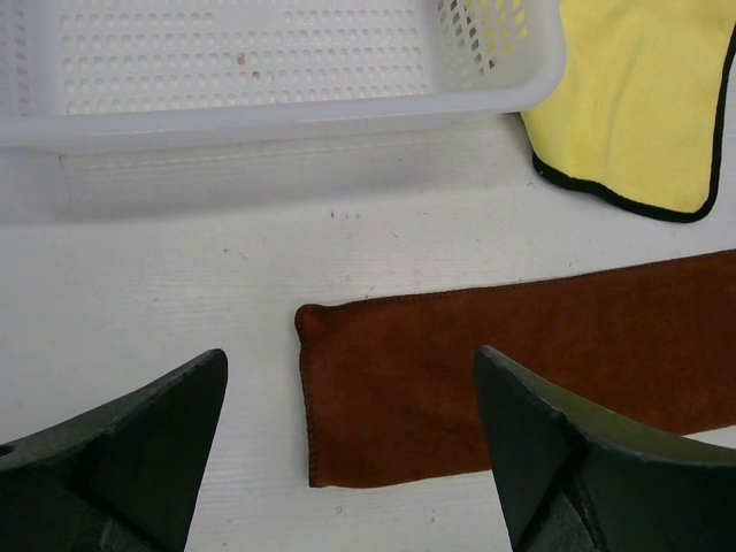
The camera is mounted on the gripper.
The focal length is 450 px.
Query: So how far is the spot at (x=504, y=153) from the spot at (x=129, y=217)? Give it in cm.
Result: Approximately 27.8 cm.
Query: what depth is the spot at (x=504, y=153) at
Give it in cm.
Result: Approximately 35.2 cm.
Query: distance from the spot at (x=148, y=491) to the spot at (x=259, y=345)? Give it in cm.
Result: Approximately 20.9 cm.
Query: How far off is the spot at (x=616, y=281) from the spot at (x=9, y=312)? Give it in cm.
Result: Approximately 42.7 cm.
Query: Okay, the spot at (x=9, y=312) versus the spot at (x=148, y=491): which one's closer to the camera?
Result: The spot at (x=148, y=491).
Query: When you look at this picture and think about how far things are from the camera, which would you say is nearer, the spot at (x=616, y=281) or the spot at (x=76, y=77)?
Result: The spot at (x=76, y=77).
